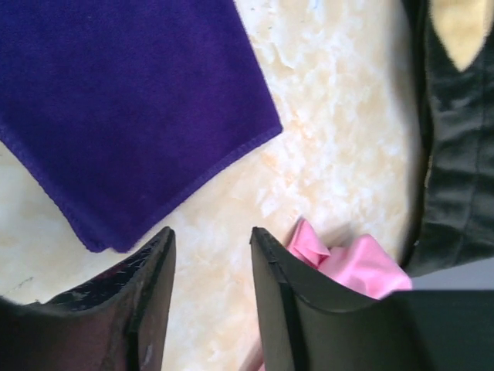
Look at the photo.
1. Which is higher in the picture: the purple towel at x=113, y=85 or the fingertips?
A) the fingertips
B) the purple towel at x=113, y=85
B)
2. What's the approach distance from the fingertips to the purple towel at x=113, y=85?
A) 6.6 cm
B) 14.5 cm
A)
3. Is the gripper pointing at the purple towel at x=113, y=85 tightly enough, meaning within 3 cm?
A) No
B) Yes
A)
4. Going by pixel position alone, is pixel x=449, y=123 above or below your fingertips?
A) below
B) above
B)
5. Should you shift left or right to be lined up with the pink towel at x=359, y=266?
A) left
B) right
B)
